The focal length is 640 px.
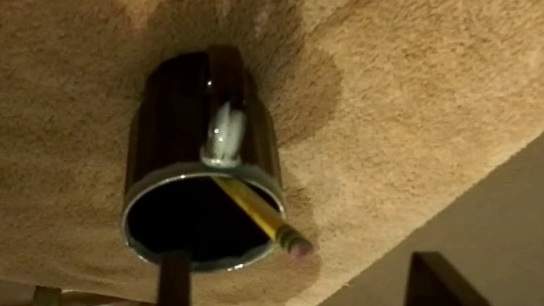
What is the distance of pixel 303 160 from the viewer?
37.7cm

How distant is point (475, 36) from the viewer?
1.071 feet

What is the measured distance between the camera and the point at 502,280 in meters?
1.911

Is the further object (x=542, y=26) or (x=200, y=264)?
(x=542, y=26)

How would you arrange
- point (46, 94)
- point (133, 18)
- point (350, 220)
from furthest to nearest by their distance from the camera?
point (350, 220) > point (46, 94) > point (133, 18)

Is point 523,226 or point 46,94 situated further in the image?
point 523,226

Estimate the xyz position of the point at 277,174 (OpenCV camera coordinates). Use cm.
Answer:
(0.2, 0.9, 28.0)

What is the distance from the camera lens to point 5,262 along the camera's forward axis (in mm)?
424

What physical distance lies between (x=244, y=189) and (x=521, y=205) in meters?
1.529

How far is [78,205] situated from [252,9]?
170 millimetres

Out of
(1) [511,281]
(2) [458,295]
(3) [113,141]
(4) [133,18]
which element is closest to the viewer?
(2) [458,295]

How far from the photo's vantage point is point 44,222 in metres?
0.395

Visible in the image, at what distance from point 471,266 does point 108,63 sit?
1.690m

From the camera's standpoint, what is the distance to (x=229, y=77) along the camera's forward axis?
0.252 metres

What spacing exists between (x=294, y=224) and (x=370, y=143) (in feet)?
0.265

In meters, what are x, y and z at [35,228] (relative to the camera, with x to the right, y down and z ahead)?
(-0.153, 0.048, 0.398)

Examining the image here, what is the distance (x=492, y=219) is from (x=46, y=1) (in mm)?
1560

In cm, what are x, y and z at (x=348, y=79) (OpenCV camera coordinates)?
(3.7, -3.6, 33.6)

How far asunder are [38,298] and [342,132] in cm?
26.0

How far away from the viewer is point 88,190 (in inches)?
14.81

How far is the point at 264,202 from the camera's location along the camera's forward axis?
0.270 meters

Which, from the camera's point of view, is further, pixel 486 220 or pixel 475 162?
pixel 486 220

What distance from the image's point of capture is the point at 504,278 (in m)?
1.903
